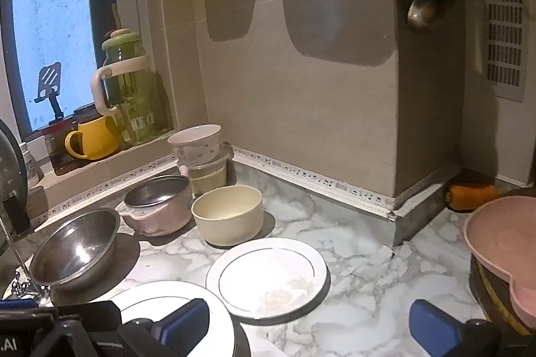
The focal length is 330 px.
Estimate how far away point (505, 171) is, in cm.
52.8
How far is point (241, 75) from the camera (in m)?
0.565
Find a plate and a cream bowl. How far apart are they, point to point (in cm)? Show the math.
Plate: at (272, 278), depth ≈ 42.6 cm
Cream bowl: at (225, 224), depth ≈ 46.7 cm
Offset across the image ≈ 10.2 cm
Depth offset = 46.7 − 42.6 = 4.1 cm
Straight-line distance = √(offset across the image² + depth offset²) = √(10.2² + 4.1²) = 11.0 cm
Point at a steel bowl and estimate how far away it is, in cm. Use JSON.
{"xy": [74, 258], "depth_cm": 47.9}
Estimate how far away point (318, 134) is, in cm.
49.4
